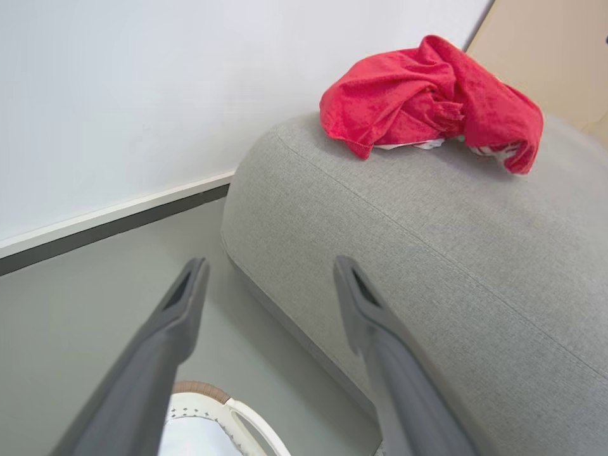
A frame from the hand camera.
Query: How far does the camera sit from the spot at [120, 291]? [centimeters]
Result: 51.9
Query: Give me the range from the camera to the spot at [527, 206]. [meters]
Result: 0.403
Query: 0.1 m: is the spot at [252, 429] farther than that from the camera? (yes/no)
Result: Yes.
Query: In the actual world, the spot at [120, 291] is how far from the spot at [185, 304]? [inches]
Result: 21.2
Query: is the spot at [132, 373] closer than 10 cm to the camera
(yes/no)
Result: Yes.
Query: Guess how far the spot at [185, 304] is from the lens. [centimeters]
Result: 8.1
